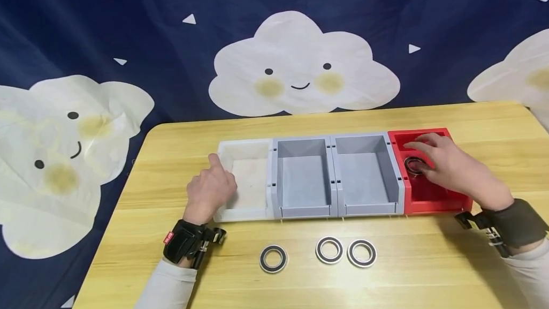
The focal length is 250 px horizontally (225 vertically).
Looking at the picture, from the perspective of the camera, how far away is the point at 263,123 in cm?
65.3

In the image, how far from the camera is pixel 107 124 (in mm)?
614

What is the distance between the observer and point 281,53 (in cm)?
52.9

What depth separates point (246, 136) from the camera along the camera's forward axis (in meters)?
0.626

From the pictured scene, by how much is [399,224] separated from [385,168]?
0.438 ft

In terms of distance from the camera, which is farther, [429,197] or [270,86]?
[270,86]

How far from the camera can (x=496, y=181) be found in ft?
1.115

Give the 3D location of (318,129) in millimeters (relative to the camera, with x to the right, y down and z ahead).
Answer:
(111, -71, 621)

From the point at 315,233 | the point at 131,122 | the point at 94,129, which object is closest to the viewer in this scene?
the point at 315,233

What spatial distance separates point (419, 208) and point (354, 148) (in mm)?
187

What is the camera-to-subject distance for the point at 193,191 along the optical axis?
47.9 cm

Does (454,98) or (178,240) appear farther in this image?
(454,98)

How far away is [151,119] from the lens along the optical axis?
715mm

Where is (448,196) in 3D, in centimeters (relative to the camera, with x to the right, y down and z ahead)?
(35.7, 9.6, 49.5)

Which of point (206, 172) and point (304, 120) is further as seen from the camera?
point (304, 120)

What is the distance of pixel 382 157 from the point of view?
563 millimetres

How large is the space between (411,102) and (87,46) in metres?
0.750

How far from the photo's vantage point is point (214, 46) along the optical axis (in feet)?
1.684

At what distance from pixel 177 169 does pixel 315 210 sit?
1.158ft

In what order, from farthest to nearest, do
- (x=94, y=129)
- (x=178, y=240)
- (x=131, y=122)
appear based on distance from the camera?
(x=131, y=122) > (x=94, y=129) > (x=178, y=240)

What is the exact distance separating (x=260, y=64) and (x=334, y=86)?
0.189 m

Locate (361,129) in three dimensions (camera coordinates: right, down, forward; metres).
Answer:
(0.214, -0.068, 0.601)

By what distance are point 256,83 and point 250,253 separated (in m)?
0.409
